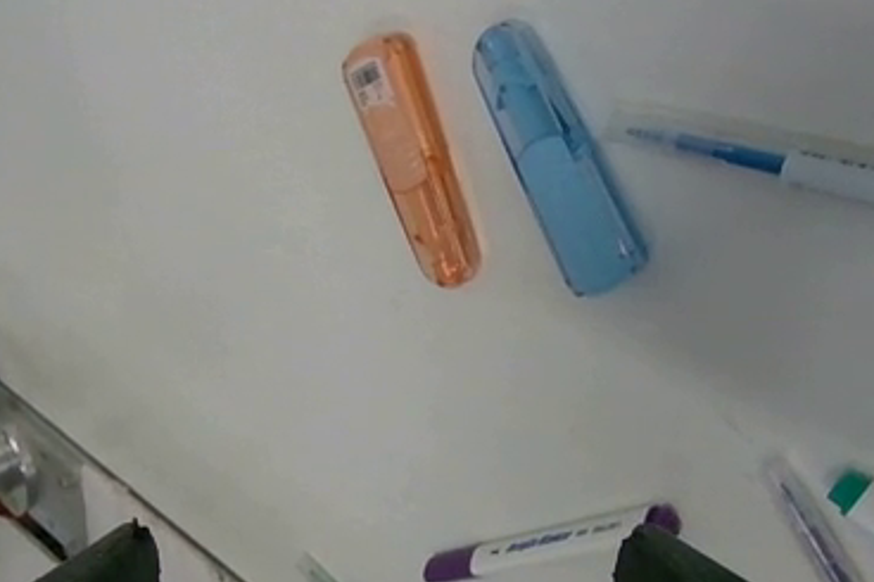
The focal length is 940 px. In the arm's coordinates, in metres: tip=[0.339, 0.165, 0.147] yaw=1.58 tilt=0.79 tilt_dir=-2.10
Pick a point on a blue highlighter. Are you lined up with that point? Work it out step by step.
Blue highlighter: at (594, 241)
Where the gripper would land, going straight down: (770, 281)
Gap right in the picture ≈ -0.049 m
Gap up in the picture ≈ 0.004 m
Picture right, in the arm's axes = (cos(yaw), sin(yaw)) = (cos(1.58), sin(1.58)) = (-0.009, 1.000)
Picture up, in the arm's axes = (-sin(yaw), cos(yaw)) = (-1.000, -0.009)
Move = gap right × picture right + gap up × picture up = -0.049 × (-0.009, 1.000) + 0.004 × (-1.000, -0.009) = (-0.004, -0.049) m
New position = tip + move = (0.339, 0.165) + (-0.004, -0.049) = (0.335, 0.116) m
Distance to move = √((-0.004)² + (-0.049)²) = 0.049 m
Lined up (within 0.02 m)? 0.049 ≥ 0.02, so no
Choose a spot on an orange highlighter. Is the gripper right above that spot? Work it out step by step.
Orange highlighter: at (383, 74)
Where the gripper would land, going straight down: (770, 281)
Gap right in the picture ≈ -0.130 m
Gap up in the picture ≈ 0.044 m
Picture right, in the arm's axes = (cos(yaw), sin(yaw)) = (cos(1.58), sin(1.58)) = (-0.009, 1.000)
Picture up, in the arm's axes = (-sin(yaw), cos(yaw)) = (-1.000, -0.009)
Move = gap right × picture right + gap up × picture up = -0.130 × (-0.009, 1.000) + 0.044 × (-1.000, -0.009) = (-0.043, -0.130) m
New position = tip + move = (0.339, 0.165) + (-0.043, -0.130) = (0.296, 0.035) m
Distance to move = √((-0.043)² + (-0.130)²) = 0.137 m
Lined up (within 0.02 m)? 0.137 ≥ 0.02, so no
